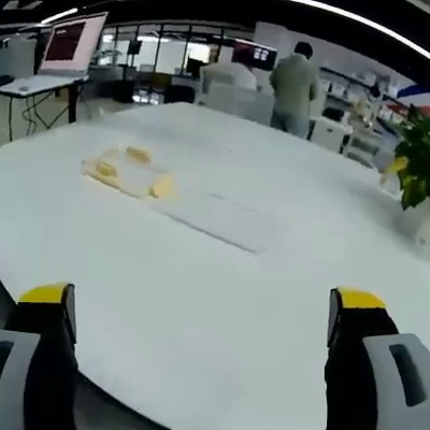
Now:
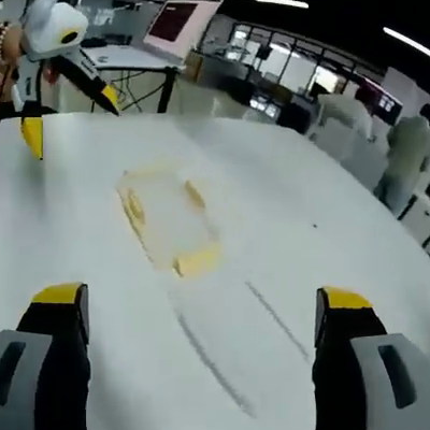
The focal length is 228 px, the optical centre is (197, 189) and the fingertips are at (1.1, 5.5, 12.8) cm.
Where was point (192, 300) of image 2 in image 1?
[175, 209]
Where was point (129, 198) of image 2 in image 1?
[98, 168]
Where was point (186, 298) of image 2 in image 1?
[168, 209]
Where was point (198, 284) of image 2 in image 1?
[171, 198]
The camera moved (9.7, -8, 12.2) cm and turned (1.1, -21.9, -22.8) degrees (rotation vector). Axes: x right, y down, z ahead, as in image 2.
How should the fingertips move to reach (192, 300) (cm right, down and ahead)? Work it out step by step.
Match in image 1: (175, 209)
Lens distortion: too large to triangulate
Depth ≈ 23.8 cm
Right of the camera ≈ -0.5 cm
Down from the camera ≈ 12.6 cm
Offset = (right, down, depth) - fingertips = (-0.5, 12.6, 23.8) - (1.1, 5.5, 12.8) = (-1.6, 7.1, 11.0) cm
If I closed now, would that point be between the fingertips? no
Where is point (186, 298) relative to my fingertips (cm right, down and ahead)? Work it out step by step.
Match in image 1: (168, 209)
Lens distortion: too large to triangulate
Depth ≈ 23.7 cm
Right of the camera ≈ -1.3 cm
Down from the camera ≈ 12.3 cm
Offset = (right, down, depth) - fingertips = (-1.3, 12.3, 23.7) - (1.1, 5.5, 12.8) = (-2.4, 6.8, 10.9) cm
If I closed now, would that point be between the fingertips? no
